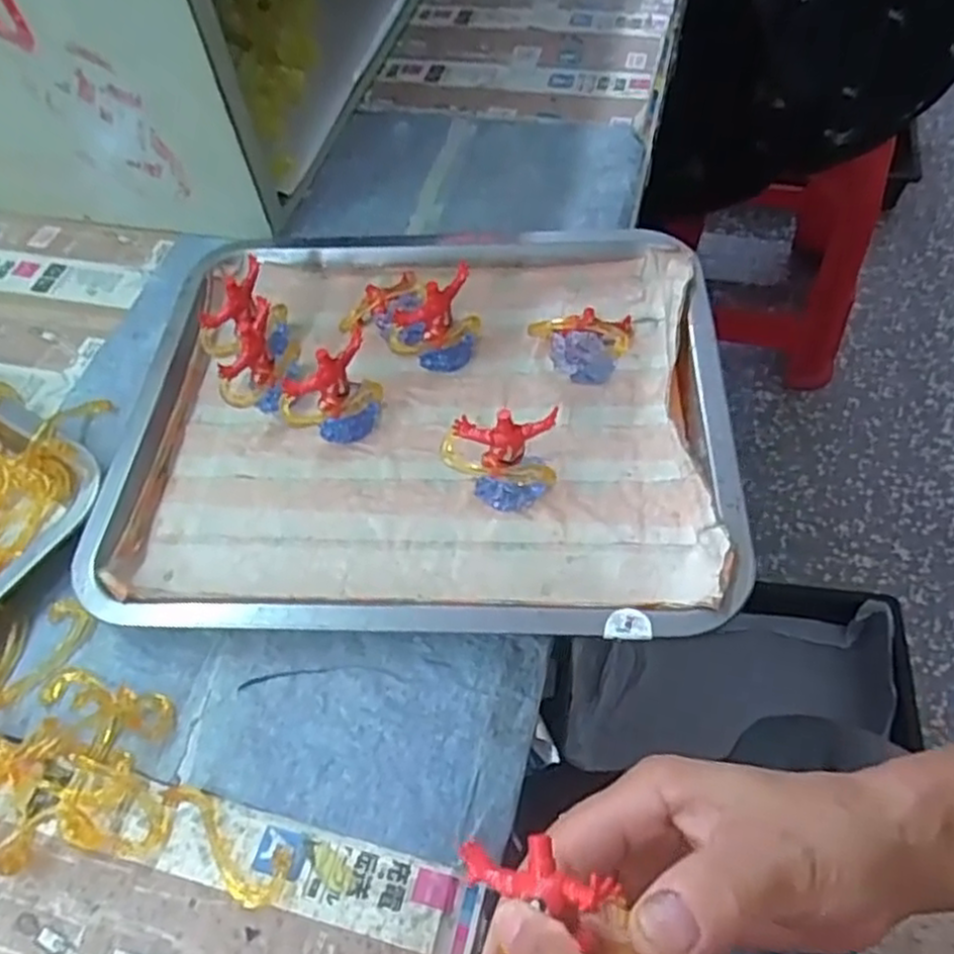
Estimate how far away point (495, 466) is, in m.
0.345
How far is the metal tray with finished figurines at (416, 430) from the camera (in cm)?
39.4
